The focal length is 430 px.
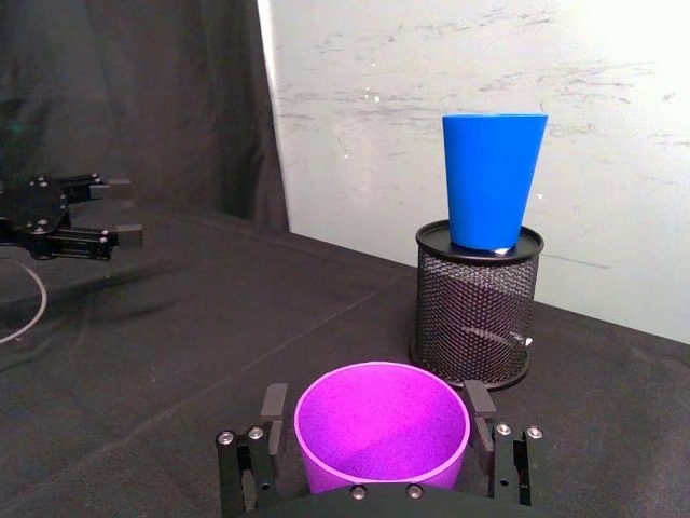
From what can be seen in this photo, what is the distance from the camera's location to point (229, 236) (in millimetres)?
631

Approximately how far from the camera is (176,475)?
0.749 ft

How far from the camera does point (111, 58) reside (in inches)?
29.23

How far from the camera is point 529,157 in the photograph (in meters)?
0.25

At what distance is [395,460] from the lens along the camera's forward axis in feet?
0.55

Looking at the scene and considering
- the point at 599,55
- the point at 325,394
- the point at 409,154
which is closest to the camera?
the point at 325,394

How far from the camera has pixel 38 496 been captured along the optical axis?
0.713 feet

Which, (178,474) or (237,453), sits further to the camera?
(178,474)

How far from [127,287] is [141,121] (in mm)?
467

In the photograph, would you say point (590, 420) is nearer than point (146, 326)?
Yes

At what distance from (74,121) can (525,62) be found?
29.16 inches

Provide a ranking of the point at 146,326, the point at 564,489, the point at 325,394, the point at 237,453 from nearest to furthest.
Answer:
the point at 237,453, the point at 325,394, the point at 564,489, the point at 146,326

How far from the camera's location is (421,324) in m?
0.30

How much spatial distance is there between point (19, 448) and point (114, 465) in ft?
0.21

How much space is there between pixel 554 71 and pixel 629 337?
39.8 cm

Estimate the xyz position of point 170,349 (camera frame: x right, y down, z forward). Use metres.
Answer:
(-0.143, 0.073, 0.348)

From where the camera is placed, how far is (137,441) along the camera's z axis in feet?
0.83

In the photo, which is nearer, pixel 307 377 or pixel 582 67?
pixel 307 377

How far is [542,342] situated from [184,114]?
78.6 cm

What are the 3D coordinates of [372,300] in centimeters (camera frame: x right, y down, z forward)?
(2.8, 4.0, 42.2)

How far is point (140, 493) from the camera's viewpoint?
0.22 meters

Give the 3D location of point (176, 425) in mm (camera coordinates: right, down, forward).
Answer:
(-105, 104, 264)

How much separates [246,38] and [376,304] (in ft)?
2.46
